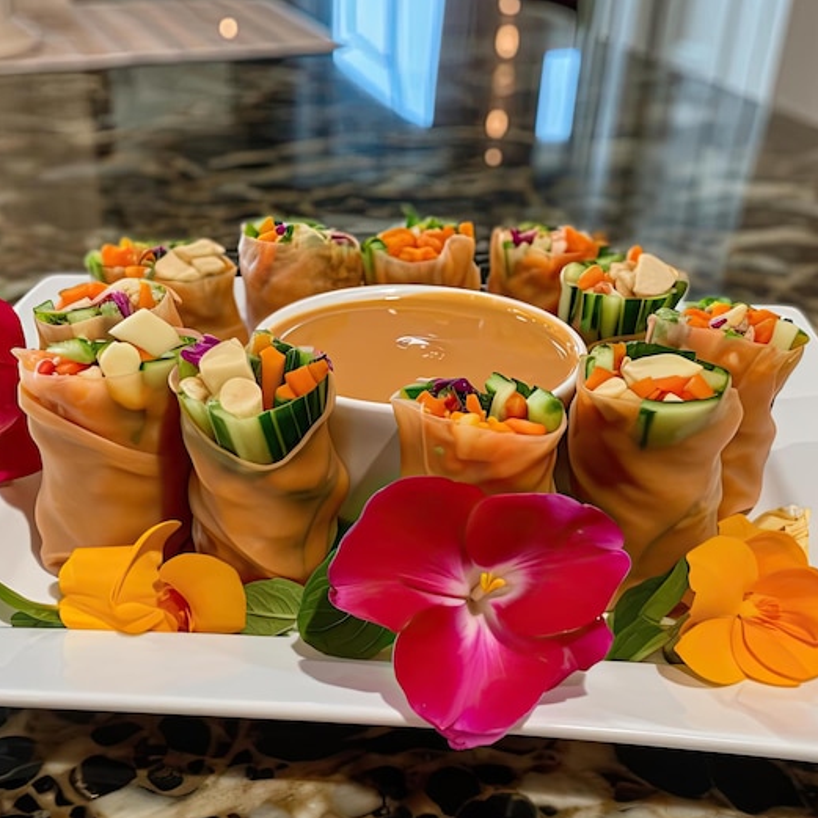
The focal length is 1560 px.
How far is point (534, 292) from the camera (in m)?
0.52
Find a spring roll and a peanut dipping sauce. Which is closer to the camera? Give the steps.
Spring roll: at (104, 437), depth ≈ 41.7 cm
Peanut dipping sauce: at (430, 343), depth ≈ 48.3 cm
Comparison: 41.7 < 48.3
Closer: spring roll
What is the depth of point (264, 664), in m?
0.38
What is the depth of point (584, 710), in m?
0.37
